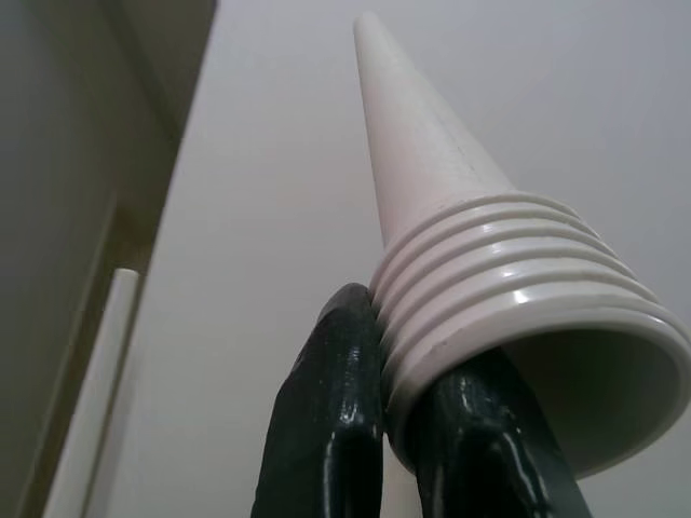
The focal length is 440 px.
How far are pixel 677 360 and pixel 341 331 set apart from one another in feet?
0.165

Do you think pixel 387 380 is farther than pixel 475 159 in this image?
No

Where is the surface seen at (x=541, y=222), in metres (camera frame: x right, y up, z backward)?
(0.032, 0.005, -0.072)

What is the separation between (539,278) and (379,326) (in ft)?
0.089

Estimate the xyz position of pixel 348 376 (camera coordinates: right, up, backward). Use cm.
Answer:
(0.0, -1.7, -6.1)

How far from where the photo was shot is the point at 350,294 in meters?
0.080

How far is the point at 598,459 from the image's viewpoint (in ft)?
0.256

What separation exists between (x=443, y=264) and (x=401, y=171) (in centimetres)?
4.6

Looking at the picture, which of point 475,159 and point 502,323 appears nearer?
point 502,323

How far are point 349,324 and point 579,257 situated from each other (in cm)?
3.8

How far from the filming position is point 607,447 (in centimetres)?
7.7

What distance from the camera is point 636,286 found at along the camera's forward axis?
0.066m

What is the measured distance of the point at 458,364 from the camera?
61 mm

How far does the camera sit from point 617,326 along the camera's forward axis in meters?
0.060

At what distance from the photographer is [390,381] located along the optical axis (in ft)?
0.222

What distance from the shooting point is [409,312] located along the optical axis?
2.70 inches

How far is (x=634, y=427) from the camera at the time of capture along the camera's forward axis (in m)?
0.073

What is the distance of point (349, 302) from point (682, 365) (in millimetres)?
52

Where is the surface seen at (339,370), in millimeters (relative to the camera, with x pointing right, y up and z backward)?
(-1, -17, -62)

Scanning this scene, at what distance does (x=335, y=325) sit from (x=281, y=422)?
1.7 cm

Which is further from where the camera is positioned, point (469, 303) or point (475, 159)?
point (475, 159)
